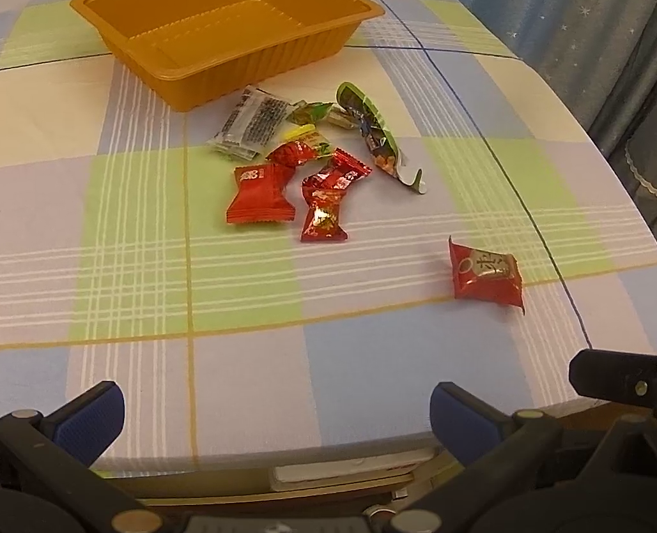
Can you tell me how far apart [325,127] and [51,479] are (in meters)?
0.40

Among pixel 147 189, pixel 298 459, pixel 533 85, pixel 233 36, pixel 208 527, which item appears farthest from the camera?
pixel 533 85

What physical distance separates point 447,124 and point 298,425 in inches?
13.34

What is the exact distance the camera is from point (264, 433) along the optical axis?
0.840ft

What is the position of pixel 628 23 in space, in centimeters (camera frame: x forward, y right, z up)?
(103.7, 88.3, 68.7)

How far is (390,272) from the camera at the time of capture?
34.0cm

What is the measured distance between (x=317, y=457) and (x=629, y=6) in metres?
1.43

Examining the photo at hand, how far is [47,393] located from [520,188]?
1.387 ft

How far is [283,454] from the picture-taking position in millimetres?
253

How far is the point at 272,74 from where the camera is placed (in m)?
0.45

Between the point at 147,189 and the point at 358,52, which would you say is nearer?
the point at 147,189

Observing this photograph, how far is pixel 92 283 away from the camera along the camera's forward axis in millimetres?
290

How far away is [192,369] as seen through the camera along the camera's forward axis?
0.27 m

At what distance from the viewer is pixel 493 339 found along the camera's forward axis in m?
0.32

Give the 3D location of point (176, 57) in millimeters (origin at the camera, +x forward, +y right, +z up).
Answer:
(453, -157, 224)

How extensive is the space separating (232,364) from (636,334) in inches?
13.11

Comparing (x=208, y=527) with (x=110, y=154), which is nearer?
(x=208, y=527)

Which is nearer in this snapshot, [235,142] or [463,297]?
[463,297]

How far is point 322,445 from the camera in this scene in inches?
10.18

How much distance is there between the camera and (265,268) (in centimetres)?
32.2

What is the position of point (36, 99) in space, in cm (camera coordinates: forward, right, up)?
(38.9, -28.7, 17.0)

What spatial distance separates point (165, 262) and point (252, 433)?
0.13 m

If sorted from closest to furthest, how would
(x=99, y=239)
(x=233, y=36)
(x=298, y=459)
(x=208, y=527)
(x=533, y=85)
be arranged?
(x=208, y=527), (x=298, y=459), (x=99, y=239), (x=233, y=36), (x=533, y=85)
